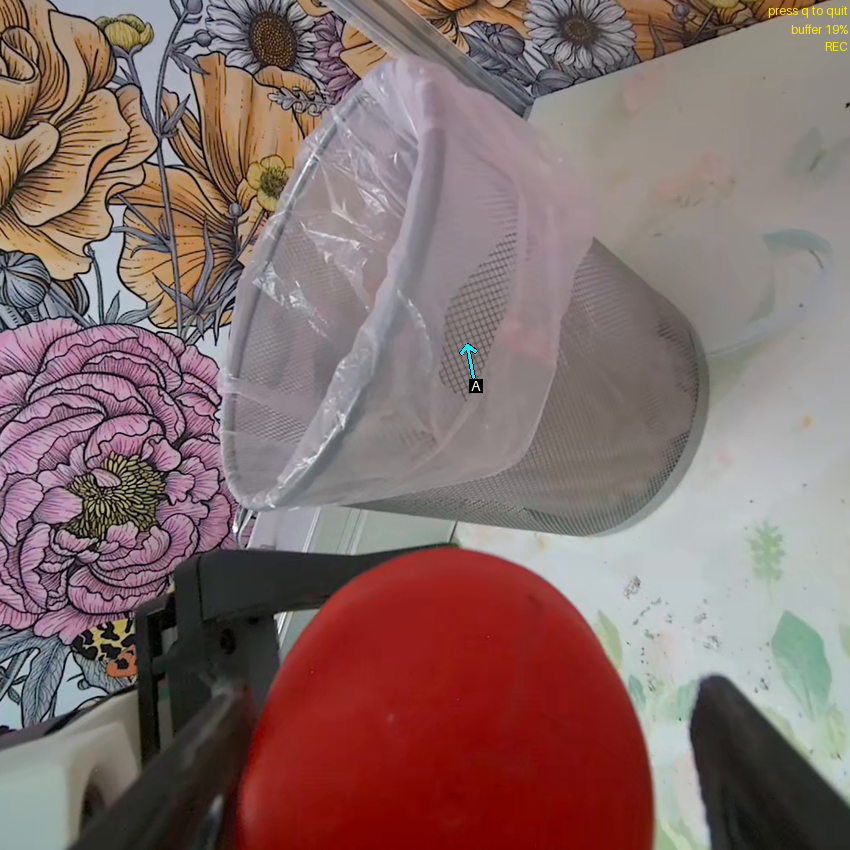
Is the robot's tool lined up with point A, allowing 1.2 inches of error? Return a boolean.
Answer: True
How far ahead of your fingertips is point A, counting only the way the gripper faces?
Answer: Around 7.0 inches
